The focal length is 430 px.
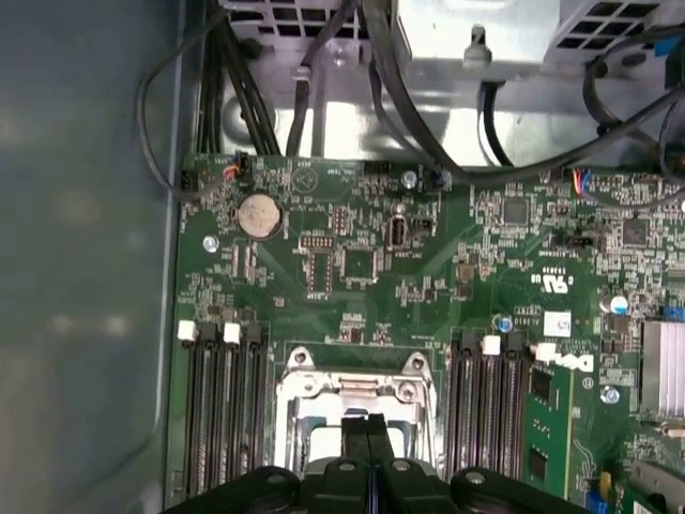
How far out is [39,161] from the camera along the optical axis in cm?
11.4

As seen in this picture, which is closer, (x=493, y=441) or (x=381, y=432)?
(x=381, y=432)

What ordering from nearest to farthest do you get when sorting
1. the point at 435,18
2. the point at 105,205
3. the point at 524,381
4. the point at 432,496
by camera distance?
the point at 432,496 → the point at 435,18 → the point at 105,205 → the point at 524,381

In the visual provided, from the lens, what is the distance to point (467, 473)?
0.104 metres

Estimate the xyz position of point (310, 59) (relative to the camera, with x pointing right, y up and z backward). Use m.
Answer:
(-0.015, 0.104, -0.218)

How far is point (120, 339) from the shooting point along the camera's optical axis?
0.534 ft

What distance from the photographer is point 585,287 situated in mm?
203

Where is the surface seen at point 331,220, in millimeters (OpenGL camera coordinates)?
(-4, 20, -206)

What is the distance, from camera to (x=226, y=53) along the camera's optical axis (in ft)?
0.700

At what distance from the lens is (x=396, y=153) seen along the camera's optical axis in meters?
0.219

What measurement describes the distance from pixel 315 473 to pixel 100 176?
118 millimetres

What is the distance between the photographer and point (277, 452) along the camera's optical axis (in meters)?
0.202

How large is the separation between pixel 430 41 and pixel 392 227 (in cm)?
8.4

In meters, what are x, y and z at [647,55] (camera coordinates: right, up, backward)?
(0.155, 0.104, -0.212)

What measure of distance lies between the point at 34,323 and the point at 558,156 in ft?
0.696

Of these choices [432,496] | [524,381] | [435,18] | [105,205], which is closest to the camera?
[432,496]

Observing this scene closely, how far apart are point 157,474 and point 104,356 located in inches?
3.28

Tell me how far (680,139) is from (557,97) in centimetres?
6.4

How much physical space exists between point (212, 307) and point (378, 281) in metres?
0.081

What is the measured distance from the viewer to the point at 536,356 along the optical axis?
0.608ft

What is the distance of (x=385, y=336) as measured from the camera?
0.668 ft

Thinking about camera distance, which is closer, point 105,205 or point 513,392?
point 105,205

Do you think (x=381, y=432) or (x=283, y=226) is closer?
(x=381, y=432)
